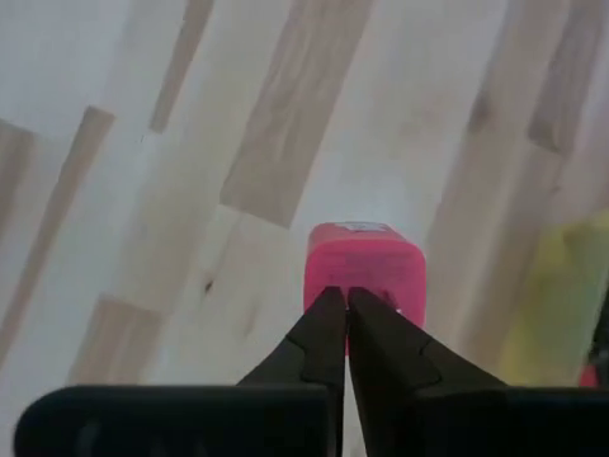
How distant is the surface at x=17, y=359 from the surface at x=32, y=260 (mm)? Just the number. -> 58
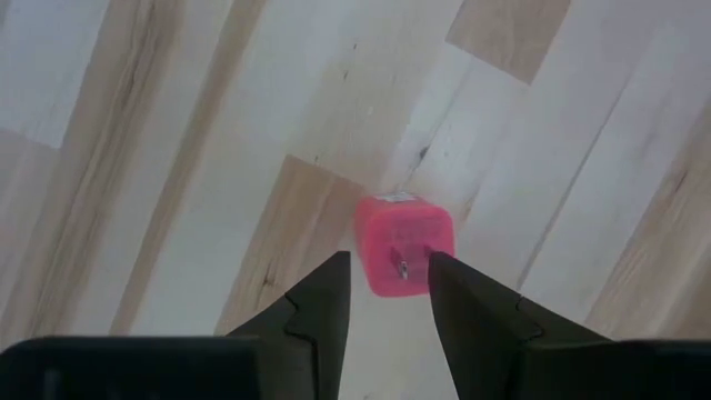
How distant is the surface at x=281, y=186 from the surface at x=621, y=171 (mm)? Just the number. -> 168
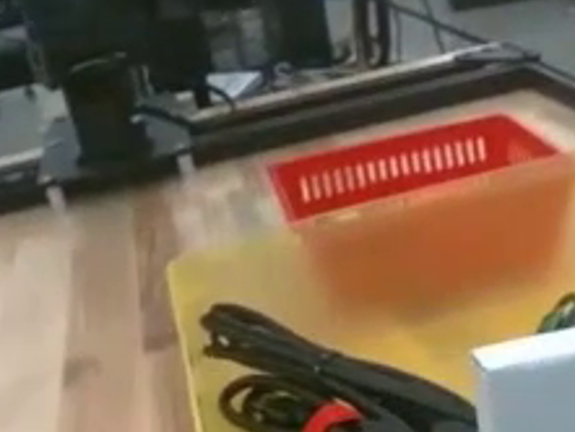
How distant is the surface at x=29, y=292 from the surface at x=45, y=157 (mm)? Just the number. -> 203
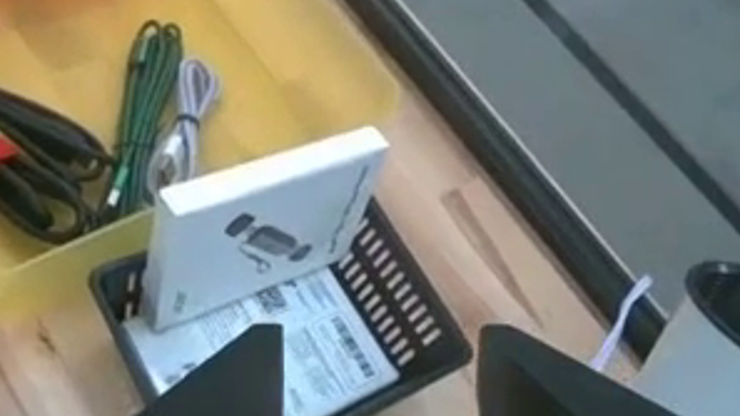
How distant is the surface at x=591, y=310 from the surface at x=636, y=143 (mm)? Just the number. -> 1648
